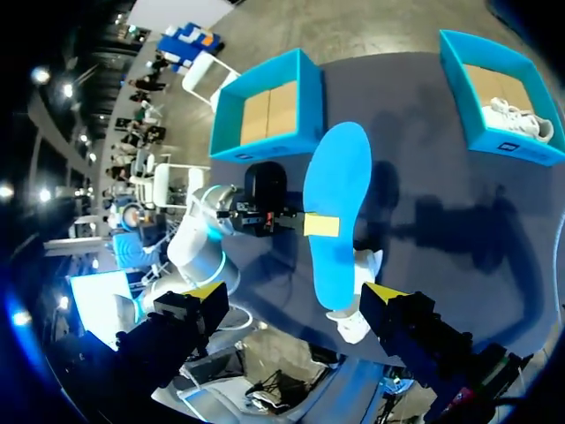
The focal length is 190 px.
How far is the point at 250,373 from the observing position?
2.064 metres

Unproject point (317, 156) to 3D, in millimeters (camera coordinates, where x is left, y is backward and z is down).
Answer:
(-31, -242, -82)

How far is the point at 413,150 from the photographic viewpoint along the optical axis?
370 mm

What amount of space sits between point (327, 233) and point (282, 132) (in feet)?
1.569

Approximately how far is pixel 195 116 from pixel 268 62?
9.736 ft

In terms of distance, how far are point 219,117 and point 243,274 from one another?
631mm

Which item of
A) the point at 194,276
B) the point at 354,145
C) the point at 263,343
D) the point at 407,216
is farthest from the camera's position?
the point at 263,343

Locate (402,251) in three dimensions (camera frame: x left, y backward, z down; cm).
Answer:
(-26.6, -40.2, 8.4)

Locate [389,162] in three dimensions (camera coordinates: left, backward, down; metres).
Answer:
(-0.237, -0.408, -0.136)

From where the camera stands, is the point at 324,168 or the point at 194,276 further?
the point at 194,276

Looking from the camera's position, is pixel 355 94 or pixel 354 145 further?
pixel 355 94

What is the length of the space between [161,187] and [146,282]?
293.2 cm

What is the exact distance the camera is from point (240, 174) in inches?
27.50

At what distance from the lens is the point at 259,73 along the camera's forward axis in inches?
19.06

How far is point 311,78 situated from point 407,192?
0.406 metres

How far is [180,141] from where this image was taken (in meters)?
2.849

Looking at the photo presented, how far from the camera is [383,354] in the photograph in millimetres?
412

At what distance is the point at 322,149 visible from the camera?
23.9 centimetres

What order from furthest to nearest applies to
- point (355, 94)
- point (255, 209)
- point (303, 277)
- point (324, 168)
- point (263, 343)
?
point (263, 343) > point (303, 277) > point (355, 94) > point (255, 209) > point (324, 168)

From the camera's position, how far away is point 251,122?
652 mm

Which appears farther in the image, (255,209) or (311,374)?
(311,374)

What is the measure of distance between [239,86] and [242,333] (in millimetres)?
1899

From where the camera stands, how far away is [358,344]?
0.461 metres
